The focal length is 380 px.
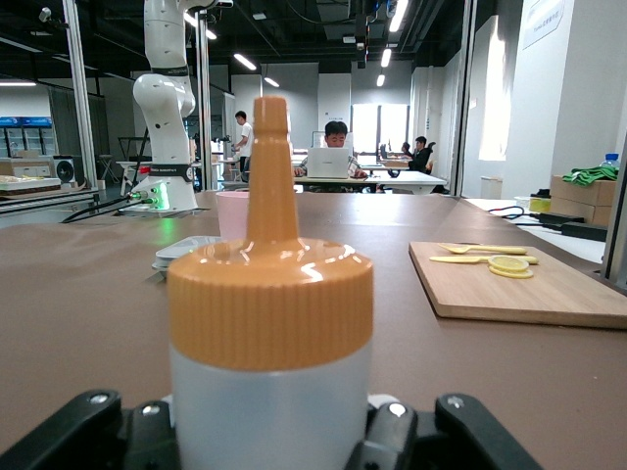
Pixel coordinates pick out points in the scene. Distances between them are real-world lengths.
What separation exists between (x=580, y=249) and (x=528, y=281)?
1.193 feet

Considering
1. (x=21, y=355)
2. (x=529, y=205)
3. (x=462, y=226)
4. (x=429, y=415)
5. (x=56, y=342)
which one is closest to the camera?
(x=429, y=415)

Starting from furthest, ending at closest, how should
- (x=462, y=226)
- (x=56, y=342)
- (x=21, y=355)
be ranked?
(x=462, y=226) → (x=56, y=342) → (x=21, y=355)

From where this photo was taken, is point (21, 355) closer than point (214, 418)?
No

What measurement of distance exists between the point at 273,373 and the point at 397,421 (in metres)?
0.049

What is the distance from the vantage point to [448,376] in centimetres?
32.3

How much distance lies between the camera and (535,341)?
38.7 centimetres

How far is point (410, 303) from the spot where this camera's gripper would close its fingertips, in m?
0.347

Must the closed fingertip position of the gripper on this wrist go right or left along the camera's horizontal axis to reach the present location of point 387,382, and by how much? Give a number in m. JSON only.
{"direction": "right", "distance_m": 0.070}

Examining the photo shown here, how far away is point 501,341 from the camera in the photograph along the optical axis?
1.267ft

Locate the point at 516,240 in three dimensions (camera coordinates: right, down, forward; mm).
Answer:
(452, 8, 848)

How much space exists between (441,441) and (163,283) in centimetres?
51.3

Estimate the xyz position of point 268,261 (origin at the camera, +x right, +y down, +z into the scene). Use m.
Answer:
(-0.010, 0.006, 0.084)

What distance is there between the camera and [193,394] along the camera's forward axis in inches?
3.25

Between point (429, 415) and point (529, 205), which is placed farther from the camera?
point (529, 205)

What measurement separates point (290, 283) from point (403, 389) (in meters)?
0.266

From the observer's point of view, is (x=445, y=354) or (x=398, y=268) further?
(x=398, y=268)

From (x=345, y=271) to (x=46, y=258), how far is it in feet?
2.444

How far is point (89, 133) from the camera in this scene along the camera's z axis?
6.059ft

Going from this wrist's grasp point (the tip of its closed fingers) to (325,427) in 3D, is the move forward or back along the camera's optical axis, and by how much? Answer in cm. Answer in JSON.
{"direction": "back", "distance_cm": 8.2}

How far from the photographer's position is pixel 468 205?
1.425 meters

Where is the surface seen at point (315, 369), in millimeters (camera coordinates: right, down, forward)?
(0, 28, 79)

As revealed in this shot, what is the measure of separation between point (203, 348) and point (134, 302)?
45.2cm

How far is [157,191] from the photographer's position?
3.647 ft

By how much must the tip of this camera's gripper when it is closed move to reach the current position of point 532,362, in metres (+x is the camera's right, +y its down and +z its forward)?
(0.211, 0.057, 0.183)

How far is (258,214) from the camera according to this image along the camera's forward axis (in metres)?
0.092

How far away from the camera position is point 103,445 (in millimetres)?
96
